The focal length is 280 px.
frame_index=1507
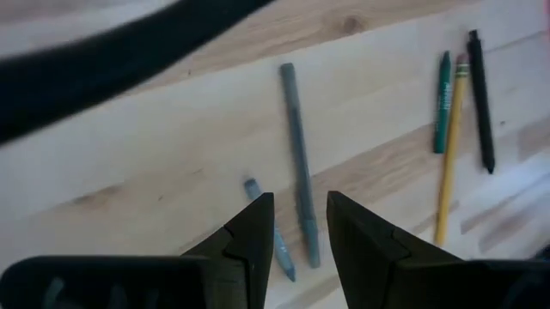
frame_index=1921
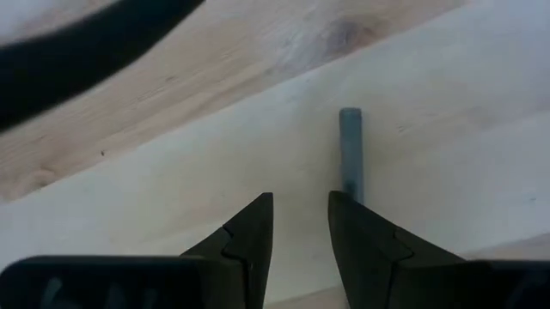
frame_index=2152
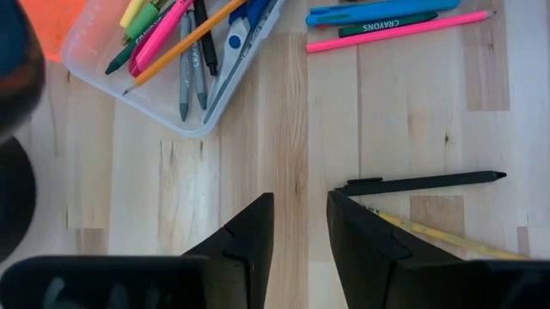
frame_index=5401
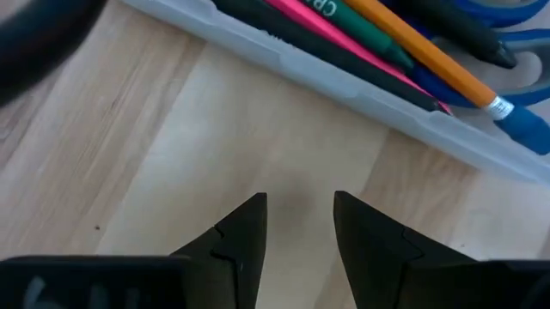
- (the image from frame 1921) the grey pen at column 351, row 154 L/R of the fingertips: right
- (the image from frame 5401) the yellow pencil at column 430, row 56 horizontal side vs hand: right
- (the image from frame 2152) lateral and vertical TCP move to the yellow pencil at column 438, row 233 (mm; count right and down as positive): (125, 84)
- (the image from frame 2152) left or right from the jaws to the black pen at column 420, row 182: right
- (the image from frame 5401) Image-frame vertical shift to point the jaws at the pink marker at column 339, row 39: up
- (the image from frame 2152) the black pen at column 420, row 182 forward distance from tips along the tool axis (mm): 115
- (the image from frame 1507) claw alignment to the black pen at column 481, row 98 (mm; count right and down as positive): (179, -20)
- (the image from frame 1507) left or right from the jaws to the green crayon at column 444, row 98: right
